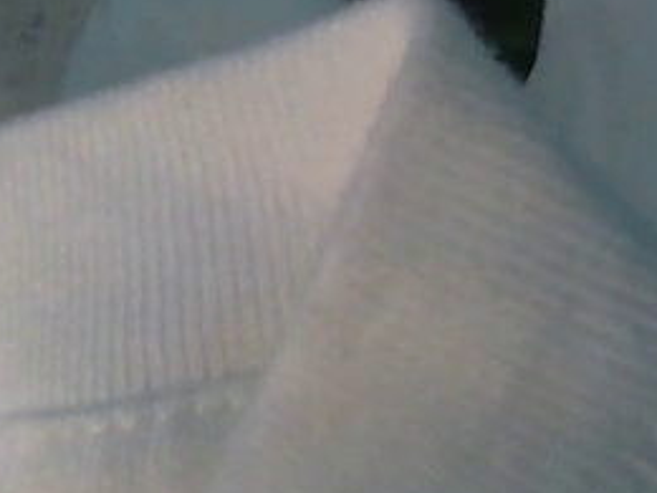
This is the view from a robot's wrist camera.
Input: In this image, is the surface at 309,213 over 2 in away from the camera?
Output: Yes
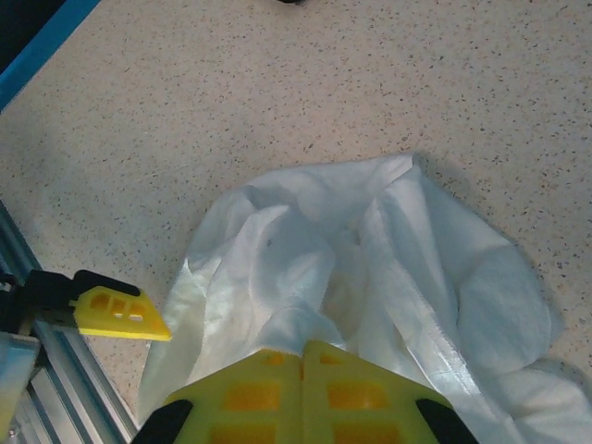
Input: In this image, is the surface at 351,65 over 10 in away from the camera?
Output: Yes
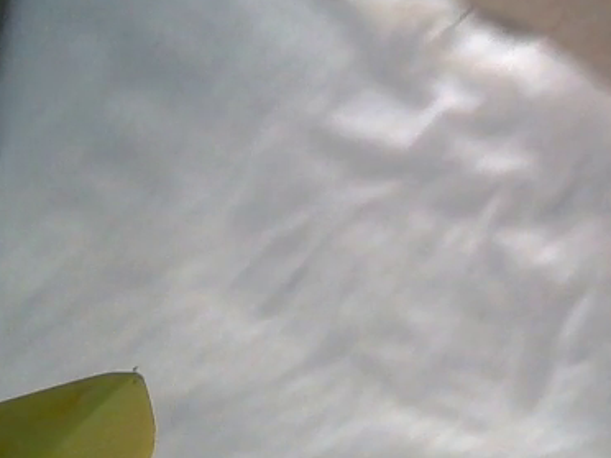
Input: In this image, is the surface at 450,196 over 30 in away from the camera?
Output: No
